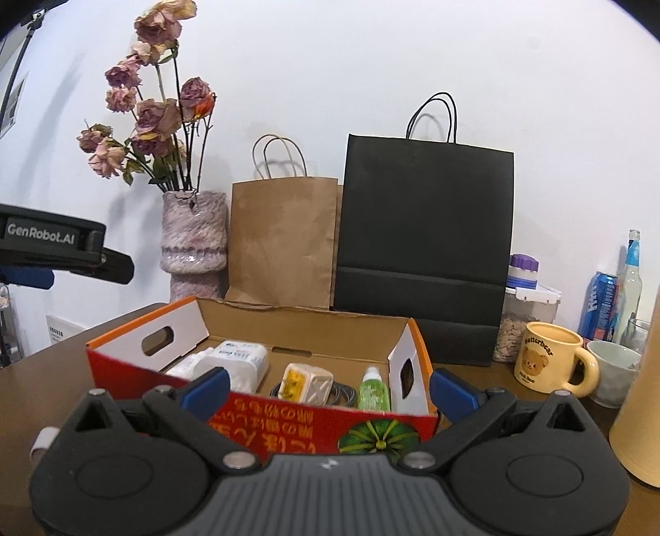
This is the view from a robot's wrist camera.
- Taking depth into account, what's the distance between the surface at [555, 239] and the surface at [551, 127]?
- 225 mm.
- How far is the surface at [318, 63] from where the picture was taken?
- 476 mm.
- How far is the surface at [551, 127] from me, looking through this camera?
- 409 mm.
- Work out how far the surface at [72, 282] is from the camera's viewpoint.
- 762 mm.
- How far does the camera sit from the surface at [347, 79]?
- 475 mm.
- Estimate the distance between the camera and the surface at [338, 50].
- 461 mm.
- distance camera the surface at [555, 239]
- 461 mm.
- Distance of the surface at [458, 338] from the lens?
- 424 mm.
